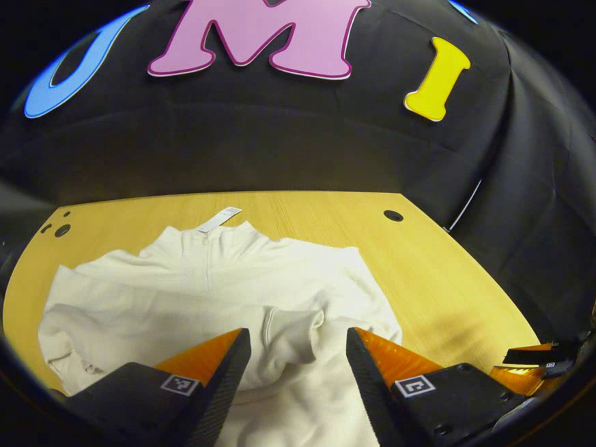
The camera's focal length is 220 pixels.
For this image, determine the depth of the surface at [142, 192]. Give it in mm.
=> Around 435 millimetres
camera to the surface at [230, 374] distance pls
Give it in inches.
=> Around 3.2 inches
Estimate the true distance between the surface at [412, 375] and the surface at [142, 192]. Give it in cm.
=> Around 59.5 centimetres
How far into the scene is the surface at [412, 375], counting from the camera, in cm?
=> Around 6.6 centimetres
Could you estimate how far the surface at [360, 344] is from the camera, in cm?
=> Around 10.9 centimetres
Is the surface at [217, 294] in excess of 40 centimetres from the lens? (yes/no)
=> No
